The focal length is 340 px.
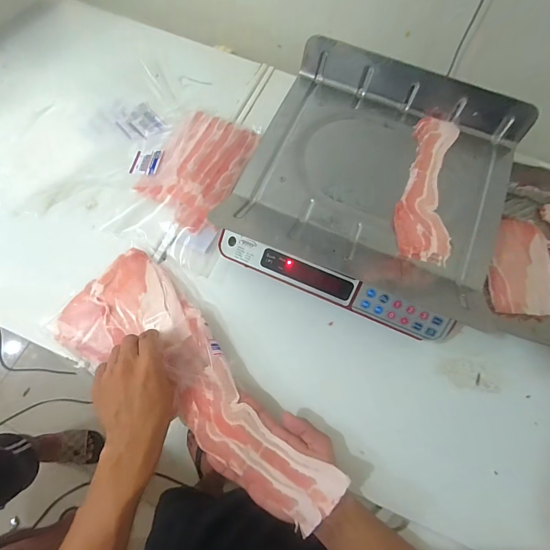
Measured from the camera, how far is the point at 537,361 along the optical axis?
496 mm

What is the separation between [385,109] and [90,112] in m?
0.521

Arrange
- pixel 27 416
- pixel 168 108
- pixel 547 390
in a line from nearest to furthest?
1. pixel 547 390
2. pixel 168 108
3. pixel 27 416

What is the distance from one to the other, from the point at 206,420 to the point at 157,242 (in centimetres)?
28.1

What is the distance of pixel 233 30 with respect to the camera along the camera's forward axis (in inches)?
28.66

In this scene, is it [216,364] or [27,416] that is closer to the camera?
[216,364]

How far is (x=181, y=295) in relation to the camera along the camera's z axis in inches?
19.49

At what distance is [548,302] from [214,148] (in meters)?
0.582

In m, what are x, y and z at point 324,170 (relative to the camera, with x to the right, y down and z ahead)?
(0.071, -0.150, 0.479)

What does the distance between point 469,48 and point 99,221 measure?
68.2 cm

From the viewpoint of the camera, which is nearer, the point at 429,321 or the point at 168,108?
the point at 429,321

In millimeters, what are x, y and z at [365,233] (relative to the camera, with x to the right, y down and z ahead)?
(120, -56, 446)

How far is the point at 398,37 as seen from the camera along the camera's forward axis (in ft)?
1.943

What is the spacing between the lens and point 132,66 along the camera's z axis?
2.160ft

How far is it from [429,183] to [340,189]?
4.71 inches

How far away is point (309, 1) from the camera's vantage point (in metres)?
0.640

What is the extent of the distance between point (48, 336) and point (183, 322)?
201 mm

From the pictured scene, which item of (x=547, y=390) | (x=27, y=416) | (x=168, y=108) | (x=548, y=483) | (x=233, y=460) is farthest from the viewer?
(x=27, y=416)

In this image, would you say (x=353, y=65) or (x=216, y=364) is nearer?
(x=216, y=364)

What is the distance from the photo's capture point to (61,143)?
1.884ft

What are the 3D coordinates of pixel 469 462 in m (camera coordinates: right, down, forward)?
(0.258, 0.249, 0.448)

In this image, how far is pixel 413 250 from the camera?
43.1 cm

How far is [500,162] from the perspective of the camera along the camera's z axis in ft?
1.590
